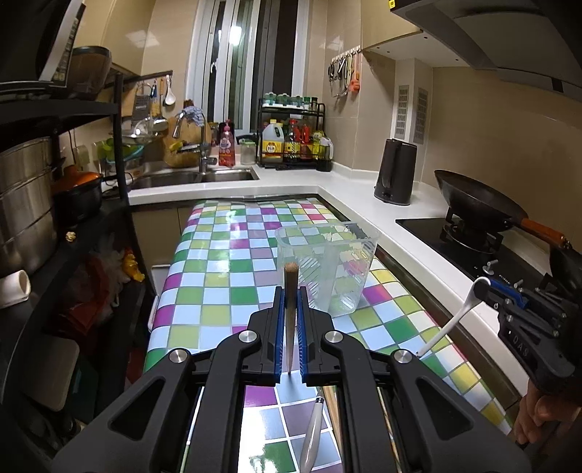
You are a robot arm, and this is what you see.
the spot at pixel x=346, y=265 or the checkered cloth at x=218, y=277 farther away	checkered cloth at x=218, y=277
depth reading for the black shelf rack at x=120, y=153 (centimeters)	60
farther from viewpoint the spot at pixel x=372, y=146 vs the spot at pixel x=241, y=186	spot at pixel x=372, y=146
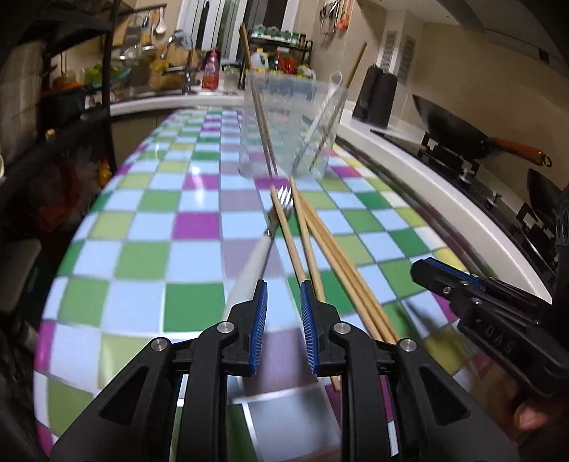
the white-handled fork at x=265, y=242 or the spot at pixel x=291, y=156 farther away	spot at pixel x=291, y=156
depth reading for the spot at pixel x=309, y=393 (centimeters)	11
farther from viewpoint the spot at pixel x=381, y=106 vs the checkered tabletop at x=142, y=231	spot at pixel x=381, y=106
